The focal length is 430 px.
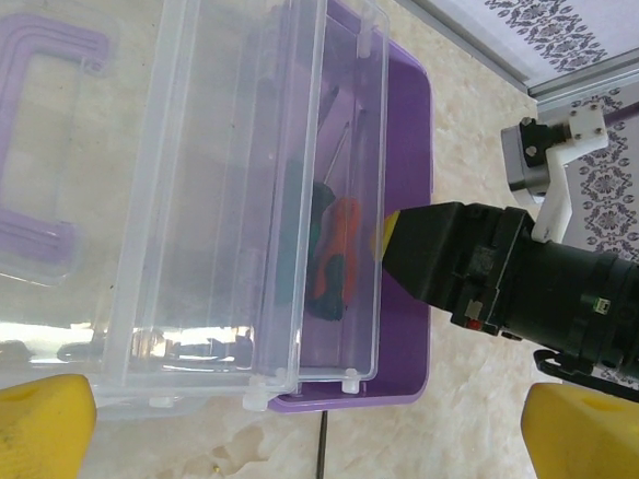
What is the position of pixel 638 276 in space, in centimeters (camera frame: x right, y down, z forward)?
(14.8, 1.7, 20.2)

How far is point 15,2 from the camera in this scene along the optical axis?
223mm

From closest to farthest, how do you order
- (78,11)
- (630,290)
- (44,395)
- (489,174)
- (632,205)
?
(44,395), (630,290), (78,11), (489,174), (632,205)

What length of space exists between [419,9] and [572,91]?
14.87 inches

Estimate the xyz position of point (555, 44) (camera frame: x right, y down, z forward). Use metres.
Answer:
(0.350, -0.289, 0.646)

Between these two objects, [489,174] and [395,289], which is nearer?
[395,289]

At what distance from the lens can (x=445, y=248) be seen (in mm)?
243

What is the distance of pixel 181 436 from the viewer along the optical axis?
0.256 meters

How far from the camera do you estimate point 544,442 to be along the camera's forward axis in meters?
0.088

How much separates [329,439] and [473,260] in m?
0.196

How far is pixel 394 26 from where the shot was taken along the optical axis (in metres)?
0.469

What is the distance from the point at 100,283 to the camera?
235 millimetres

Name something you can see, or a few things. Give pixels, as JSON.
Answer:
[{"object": "clear lid", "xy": [215, 197]}]

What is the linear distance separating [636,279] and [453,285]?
0.271 ft

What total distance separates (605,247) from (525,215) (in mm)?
594

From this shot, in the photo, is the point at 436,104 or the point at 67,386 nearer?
the point at 67,386

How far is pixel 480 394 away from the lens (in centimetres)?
50.0

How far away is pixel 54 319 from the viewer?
0.218 metres
